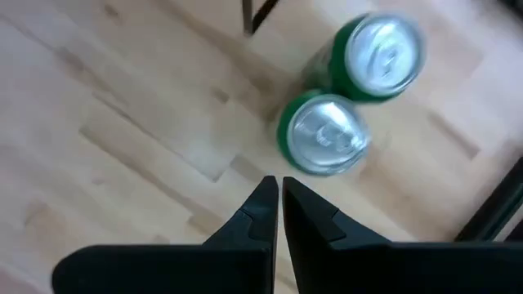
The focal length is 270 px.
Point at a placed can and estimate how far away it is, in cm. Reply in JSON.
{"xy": [322, 133], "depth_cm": 17.9}
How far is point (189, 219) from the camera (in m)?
0.307
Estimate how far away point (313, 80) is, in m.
0.296
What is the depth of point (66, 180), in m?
0.295
